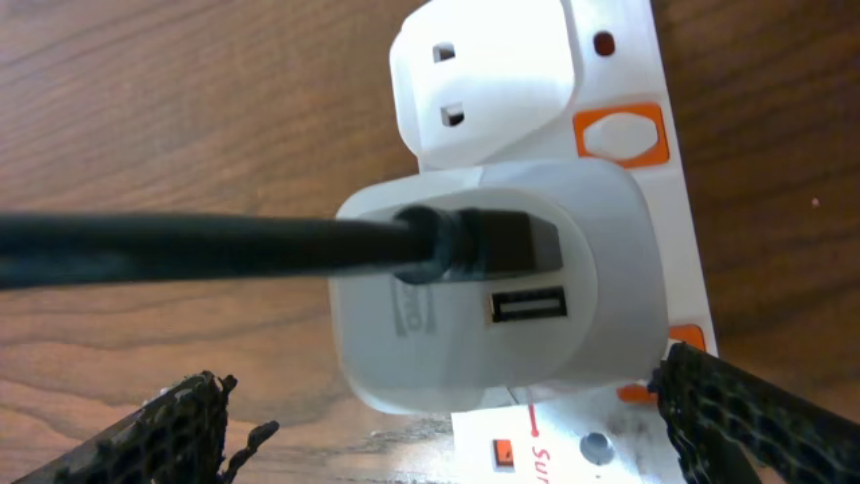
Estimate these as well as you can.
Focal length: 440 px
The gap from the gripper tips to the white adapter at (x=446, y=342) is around 1.9 cm.
